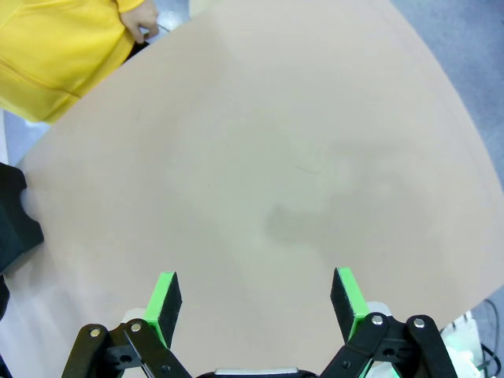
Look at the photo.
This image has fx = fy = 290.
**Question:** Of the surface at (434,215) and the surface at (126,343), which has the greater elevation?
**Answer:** the surface at (126,343)

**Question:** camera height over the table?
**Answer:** about 0.362 m

